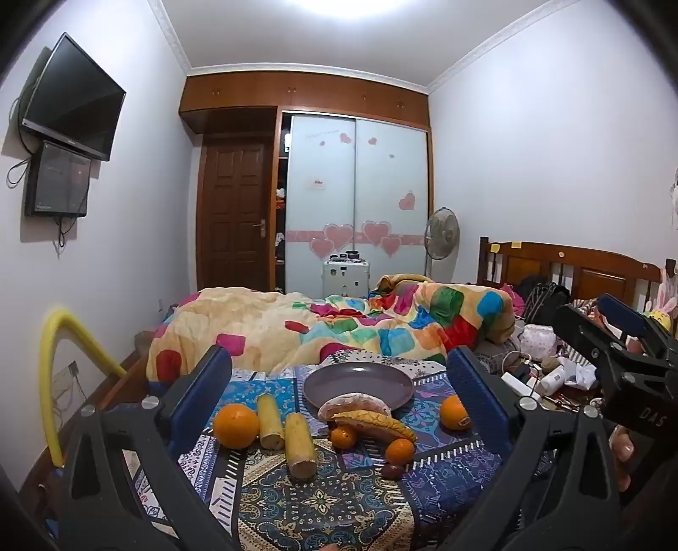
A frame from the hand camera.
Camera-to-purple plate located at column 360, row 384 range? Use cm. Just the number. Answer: 46
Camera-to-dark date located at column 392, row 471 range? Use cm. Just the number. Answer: 23
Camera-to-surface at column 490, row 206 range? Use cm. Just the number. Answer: 166
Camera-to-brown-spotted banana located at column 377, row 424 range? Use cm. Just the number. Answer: 28
